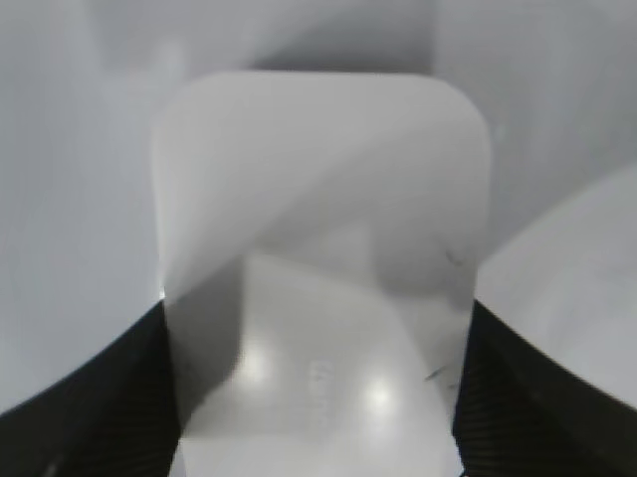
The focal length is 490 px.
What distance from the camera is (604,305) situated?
14.5cm

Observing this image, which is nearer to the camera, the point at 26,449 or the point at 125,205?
the point at 26,449

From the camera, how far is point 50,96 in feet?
0.369

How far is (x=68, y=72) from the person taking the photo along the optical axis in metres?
0.110

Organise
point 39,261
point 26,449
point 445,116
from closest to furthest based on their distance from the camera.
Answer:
point 26,449
point 445,116
point 39,261

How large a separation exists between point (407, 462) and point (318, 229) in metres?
0.057

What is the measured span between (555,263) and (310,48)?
0.294 ft

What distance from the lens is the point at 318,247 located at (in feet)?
0.301

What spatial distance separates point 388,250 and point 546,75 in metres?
0.060

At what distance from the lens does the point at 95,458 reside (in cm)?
7.0

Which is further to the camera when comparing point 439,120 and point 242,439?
point 242,439

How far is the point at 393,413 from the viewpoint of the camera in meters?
0.103

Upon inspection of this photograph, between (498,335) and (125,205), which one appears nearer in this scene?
(498,335)

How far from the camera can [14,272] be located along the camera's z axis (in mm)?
134

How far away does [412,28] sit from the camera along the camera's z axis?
108 millimetres

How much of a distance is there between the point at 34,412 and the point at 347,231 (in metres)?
0.057

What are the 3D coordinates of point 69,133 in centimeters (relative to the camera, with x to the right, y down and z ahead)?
(-6.0, -2.1, 11.7)

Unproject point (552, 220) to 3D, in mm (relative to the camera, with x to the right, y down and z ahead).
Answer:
(62, 0, 131)

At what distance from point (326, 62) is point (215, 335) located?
0.211 feet

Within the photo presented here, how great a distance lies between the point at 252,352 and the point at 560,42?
9.6 cm

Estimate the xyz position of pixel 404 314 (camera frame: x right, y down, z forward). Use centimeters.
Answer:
(1.6, 1.9, 9.6)

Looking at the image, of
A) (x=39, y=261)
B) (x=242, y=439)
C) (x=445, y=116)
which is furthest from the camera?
(x=39, y=261)

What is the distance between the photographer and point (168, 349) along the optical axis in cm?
10.0
